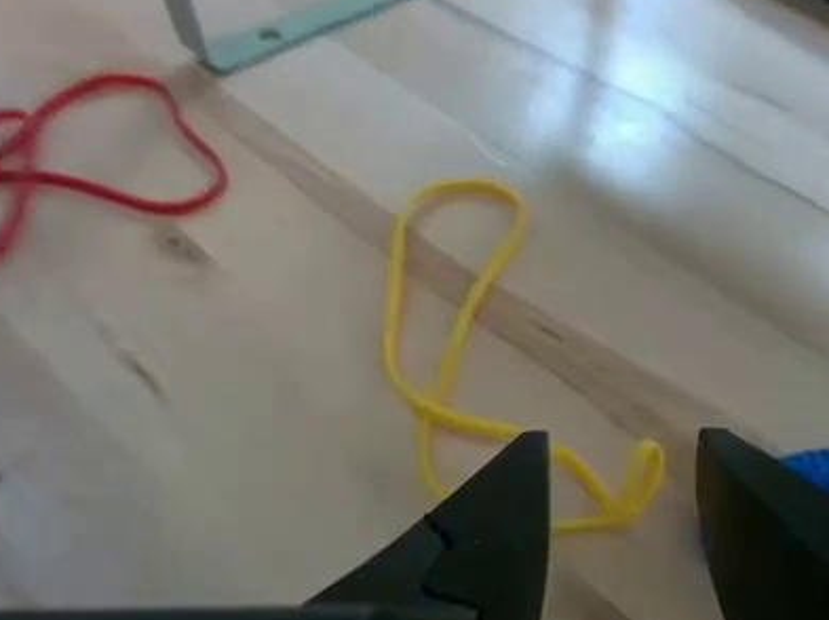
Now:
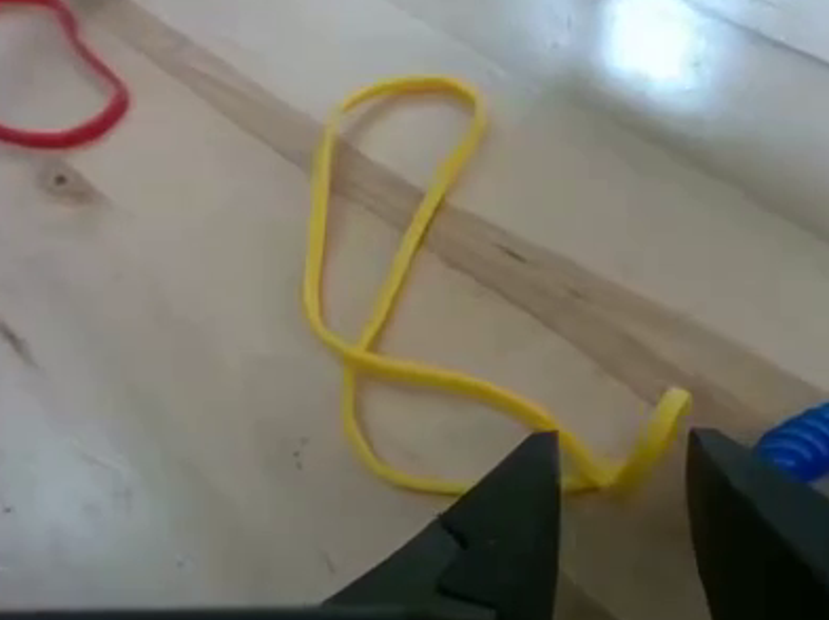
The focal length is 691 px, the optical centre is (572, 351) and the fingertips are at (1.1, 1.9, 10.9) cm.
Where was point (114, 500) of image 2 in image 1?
[232, 513]
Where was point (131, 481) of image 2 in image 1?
[246, 500]
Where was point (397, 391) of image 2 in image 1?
[462, 438]
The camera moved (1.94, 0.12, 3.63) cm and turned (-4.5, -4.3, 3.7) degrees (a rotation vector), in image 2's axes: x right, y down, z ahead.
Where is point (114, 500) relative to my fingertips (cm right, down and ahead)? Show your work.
Match in image 1: (232, 513)
Lens distortion: small
With the camera's turn undone = (232, 513) rotated by (4.5, 4.3, -3.7) degrees = (308, 471)
Shift in x = 308 - 114 = 194 px
Pixels from centre = 308 - 572 = -264 px
Depth = (focal length * move right - pixels from centre * move ahead) / shift = (691 * 1.94 - (-264) * 3.63) / 194 = (1340.54 - (-958.32)) / 194 = 2298.86 / 194 = 11.8 cm
Right of the camera = (x - centre x) * depth / focal length = (114 - 572) * 11.8 / 691 = -7.8 cm
Down from the camera = (y - centre y) * depth / focal length = (500 - 351) * 11.8 / 691 = 2.5 cm
From the fingertips = (right, down, depth) - fingertips = (-7.8, 2.5, 11.8) - (1.1, 1.9, 10.9) = (-8.9, 0.6, 0.9) cm
Between the fingers? no
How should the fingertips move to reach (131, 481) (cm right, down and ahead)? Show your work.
Match in image 1: (246, 500)
Lens distortion: small
With the camera's turn undone = (246, 500) rotated by (4.5, 4.3, -3.7) degrees = (319, 458)
Shift in x = 319 - 131 = 188 px
Pixels from centre = 319 - 572 = -253 px
Depth = (focal length * move right - pixels from centre * move ahead) / shift = (691 * 1.94 - (-253) * 3.63) / 188 = (1340.54 - (-918.39)) / 188 = 2258.93 / 188 = 12.0 cm
Right of the camera = (x - centre x) * depth / focal length = (131 - 572) * 12.0 / 691 = -7.7 cm
Down from the camera = (y - centre y) * depth / focal length = (481 - 351) * 12.0 / 691 = 2.3 cm
From the fingertips = (right, down, depth) - fingertips = (-7.7, 2.3, 12.0) - (1.1, 1.9, 10.9) = (-8.8, 0.4, 1.1) cm
Between the fingers? no
